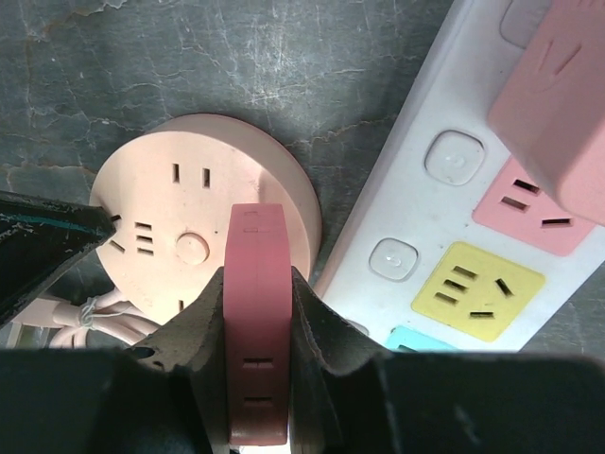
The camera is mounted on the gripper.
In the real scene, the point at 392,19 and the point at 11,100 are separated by 0.178 meters, point to point.
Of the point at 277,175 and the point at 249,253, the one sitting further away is the point at 277,175.
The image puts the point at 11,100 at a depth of 0.186 meters.
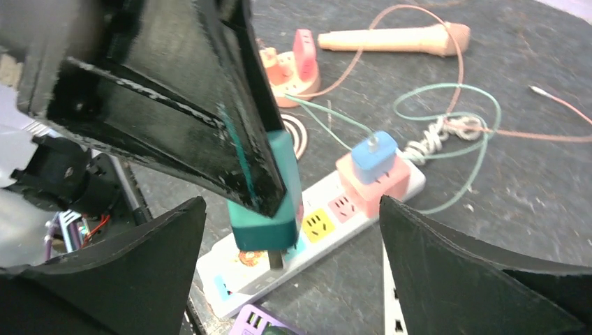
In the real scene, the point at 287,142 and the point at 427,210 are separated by 0.295 meters, point to point.
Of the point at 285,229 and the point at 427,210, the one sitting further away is the point at 427,210.
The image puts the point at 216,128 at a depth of 0.104 meters.
